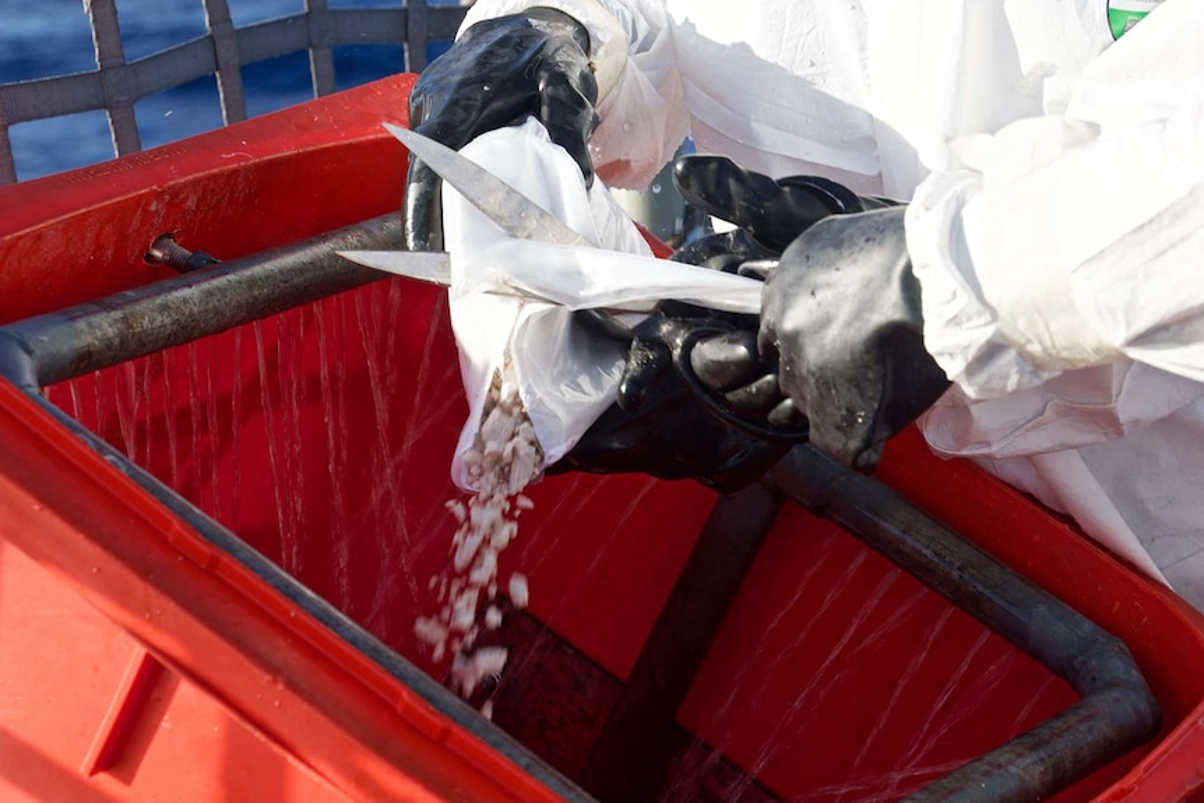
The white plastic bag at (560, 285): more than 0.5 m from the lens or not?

yep

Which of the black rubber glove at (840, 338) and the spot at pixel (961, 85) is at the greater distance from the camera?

the spot at pixel (961, 85)

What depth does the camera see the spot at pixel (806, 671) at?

1.398 m

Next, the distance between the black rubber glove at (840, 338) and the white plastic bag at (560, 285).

0.154 m

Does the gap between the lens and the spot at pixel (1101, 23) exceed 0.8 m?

yep

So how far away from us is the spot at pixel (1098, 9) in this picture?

1.119 m

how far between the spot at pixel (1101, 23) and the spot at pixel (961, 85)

0.085 m

